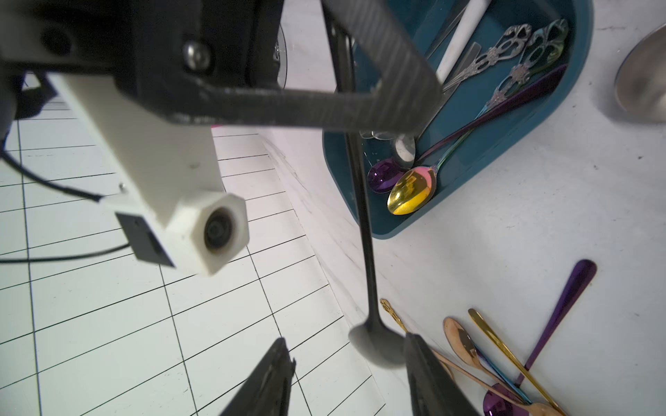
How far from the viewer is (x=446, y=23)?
213 mm

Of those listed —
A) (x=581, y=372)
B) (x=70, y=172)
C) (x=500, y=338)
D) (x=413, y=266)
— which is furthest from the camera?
(x=70, y=172)

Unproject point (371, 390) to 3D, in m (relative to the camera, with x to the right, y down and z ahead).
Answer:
(0.054, 0.334, 0.457)

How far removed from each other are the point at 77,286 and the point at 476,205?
607 millimetres

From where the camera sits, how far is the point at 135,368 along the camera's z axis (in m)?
0.36

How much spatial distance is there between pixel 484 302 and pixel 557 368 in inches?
2.79

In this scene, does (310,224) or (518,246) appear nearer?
(518,246)

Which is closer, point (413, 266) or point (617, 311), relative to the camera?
point (617, 311)

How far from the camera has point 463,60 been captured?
204 mm

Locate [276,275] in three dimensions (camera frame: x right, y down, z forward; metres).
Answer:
(-0.147, 0.138, 0.512)

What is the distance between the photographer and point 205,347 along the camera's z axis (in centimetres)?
40.8

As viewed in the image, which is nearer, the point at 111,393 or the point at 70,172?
the point at 111,393

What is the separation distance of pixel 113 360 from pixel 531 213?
57.6 cm

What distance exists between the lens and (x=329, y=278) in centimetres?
50.7

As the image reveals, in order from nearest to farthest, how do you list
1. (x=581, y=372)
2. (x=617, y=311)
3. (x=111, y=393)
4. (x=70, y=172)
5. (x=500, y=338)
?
(x=617, y=311)
(x=581, y=372)
(x=500, y=338)
(x=111, y=393)
(x=70, y=172)

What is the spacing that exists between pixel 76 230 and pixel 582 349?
0.72m

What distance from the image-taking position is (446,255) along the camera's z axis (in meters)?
0.27

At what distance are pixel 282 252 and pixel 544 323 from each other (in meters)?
0.47

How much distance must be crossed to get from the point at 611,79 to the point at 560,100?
61mm

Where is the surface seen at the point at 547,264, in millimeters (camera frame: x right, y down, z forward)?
(172, 44, 197)

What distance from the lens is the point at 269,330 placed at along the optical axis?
455 mm

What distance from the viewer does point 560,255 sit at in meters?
0.19

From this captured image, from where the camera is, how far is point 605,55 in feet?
0.49
